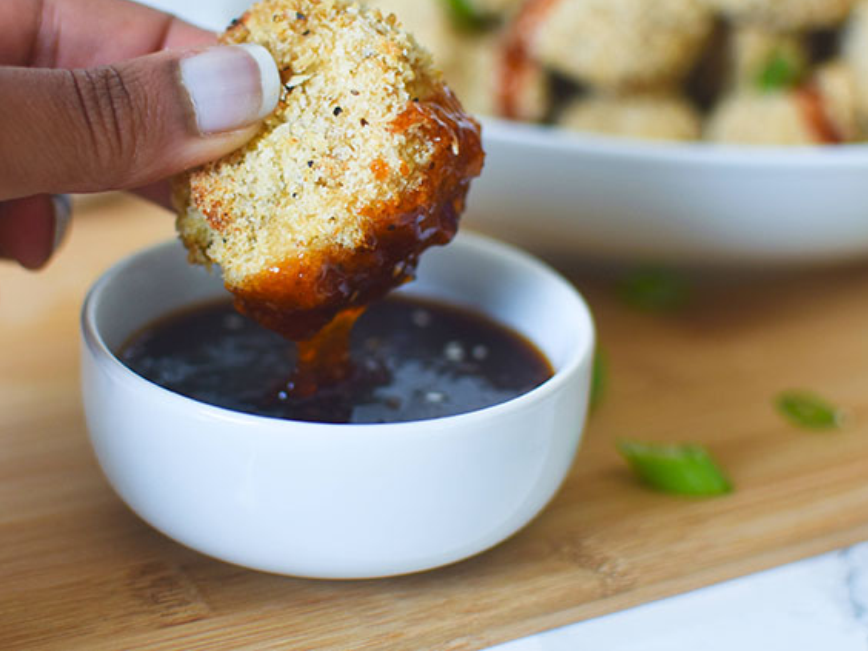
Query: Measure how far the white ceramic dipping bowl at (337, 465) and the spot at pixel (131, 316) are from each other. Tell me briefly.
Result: About 0.072 m, straight-line.
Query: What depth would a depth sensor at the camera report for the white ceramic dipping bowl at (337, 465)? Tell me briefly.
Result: Estimated at 0.296 m.
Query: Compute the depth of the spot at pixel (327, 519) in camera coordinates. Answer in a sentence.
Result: The camera is 0.300 m from the spot at pixel (327, 519).
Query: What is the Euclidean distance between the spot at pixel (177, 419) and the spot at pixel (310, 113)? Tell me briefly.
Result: ~0.059 m
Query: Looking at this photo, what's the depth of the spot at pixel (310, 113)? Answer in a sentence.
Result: It's about 0.312 m away.
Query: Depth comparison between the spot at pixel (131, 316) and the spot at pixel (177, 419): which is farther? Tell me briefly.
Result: Looks like the spot at pixel (131, 316).
